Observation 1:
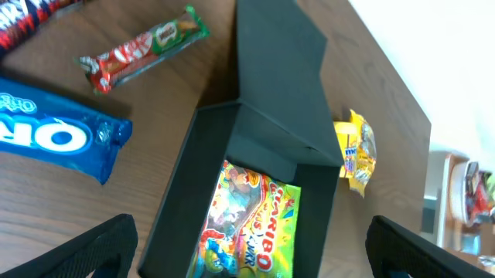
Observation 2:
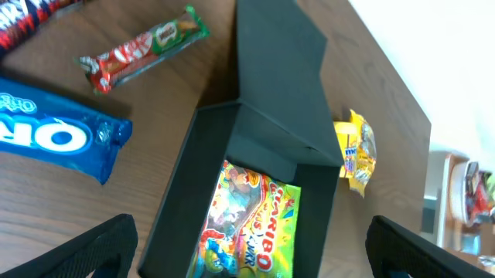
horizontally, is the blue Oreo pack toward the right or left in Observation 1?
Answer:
Left.
